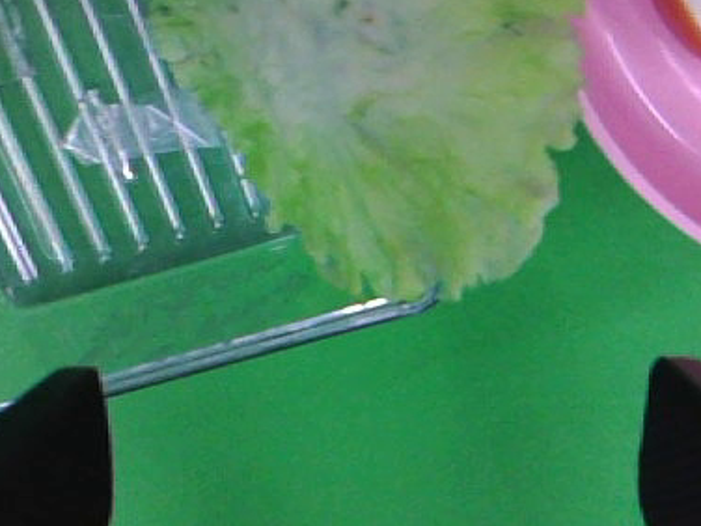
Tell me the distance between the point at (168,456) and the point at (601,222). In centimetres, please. 14.5 cm
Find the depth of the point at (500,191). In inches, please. 6.7 in
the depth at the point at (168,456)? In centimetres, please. 28.4 cm
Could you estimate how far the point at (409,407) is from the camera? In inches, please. 10.8 in
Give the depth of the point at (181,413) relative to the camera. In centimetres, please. 27.7 cm
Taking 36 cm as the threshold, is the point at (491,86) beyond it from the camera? no
